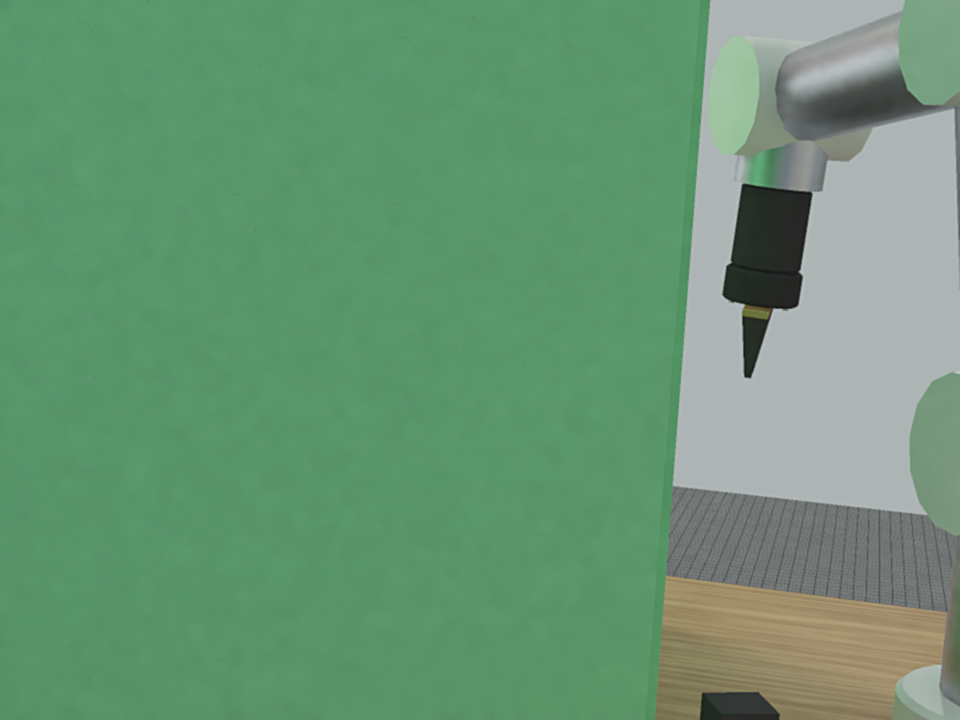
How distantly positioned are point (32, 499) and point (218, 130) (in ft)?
0.758

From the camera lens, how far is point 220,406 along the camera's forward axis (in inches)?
30.94

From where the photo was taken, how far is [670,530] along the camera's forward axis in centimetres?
493.9

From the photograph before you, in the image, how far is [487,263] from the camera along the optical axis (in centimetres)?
76.3

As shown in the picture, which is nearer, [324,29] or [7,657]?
[324,29]

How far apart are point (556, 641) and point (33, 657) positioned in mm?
296

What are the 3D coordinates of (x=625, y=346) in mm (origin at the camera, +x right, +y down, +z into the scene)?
(77, -7, 763)

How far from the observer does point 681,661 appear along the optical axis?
1.019 m

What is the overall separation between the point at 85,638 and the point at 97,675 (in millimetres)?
22

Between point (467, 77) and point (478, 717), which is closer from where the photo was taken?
point (467, 77)

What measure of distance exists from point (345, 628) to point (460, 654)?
65 mm

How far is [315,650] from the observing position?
801mm

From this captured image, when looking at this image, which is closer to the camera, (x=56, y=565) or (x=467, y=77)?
(x=467, y=77)

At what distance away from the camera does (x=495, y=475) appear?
0.779 m

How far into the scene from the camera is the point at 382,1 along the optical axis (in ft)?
2.457

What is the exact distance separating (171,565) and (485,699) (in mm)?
189

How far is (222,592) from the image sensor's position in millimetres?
801

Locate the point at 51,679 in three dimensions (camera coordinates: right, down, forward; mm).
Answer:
(-243, 181, 816)

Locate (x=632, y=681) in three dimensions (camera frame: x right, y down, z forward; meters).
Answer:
(0.083, 0.176, 0.789)

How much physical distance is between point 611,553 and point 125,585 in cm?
27.1

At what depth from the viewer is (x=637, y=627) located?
784 millimetres
